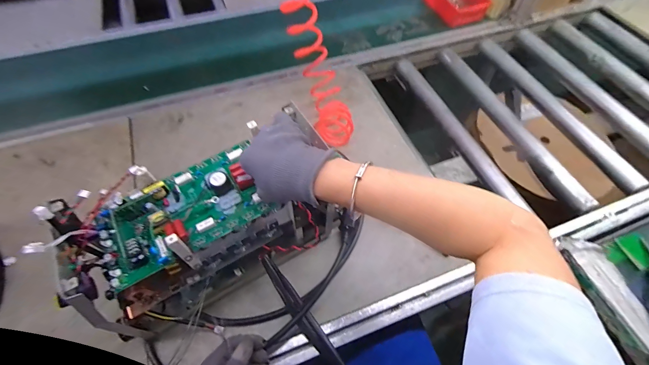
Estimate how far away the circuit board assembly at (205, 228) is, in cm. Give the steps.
Endpoints: (56, 294), (333, 207)
Actual span ≈ 44.5 cm
Apparent span = √((333 − 56)² + (294 − 207)²) = 290 px
Focal length ≈ 310 px
Depth = focal length × actual span ÷ apparent span = 310 × 44.5 ÷ 290 = 47.6 cm
